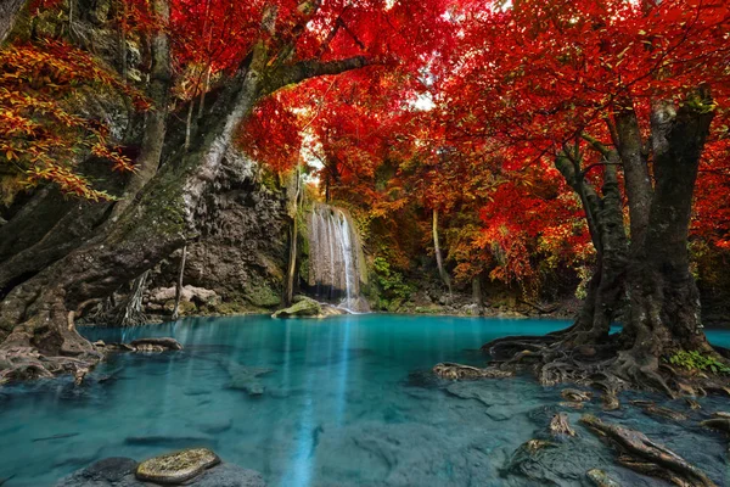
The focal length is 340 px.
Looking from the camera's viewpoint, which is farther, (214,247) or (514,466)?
(214,247)

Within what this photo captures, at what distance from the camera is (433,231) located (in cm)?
1830

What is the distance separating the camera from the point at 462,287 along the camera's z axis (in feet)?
58.9

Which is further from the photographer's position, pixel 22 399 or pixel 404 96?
pixel 404 96

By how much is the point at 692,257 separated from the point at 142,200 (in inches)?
638

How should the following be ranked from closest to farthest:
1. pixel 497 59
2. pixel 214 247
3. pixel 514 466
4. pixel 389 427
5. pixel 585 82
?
pixel 514 466 → pixel 389 427 → pixel 585 82 → pixel 497 59 → pixel 214 247

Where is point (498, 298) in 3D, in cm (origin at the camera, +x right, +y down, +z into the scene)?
(663, 276, 1708)

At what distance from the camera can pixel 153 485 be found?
80.9 inches

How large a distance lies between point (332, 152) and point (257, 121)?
8893 mm

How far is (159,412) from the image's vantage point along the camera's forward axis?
3312 millimetres

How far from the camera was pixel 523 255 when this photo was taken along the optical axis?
51.2ft

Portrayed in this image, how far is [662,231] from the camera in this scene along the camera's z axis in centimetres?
453

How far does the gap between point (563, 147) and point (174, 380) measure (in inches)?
268

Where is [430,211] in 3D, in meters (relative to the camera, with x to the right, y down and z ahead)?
(3.72, -1.84, 19.59)

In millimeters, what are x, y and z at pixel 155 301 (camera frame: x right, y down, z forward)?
(-7072, 1947, 11562)

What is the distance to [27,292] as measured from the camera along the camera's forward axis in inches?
178

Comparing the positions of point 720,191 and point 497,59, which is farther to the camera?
point 720,191

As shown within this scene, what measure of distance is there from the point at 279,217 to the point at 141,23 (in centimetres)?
1046

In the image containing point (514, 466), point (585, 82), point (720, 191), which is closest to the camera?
point (514, 466)

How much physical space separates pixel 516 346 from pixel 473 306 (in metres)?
10.7

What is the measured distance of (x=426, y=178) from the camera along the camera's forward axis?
15.0m

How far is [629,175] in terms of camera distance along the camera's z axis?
546cm

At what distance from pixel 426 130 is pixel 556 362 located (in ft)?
16.0
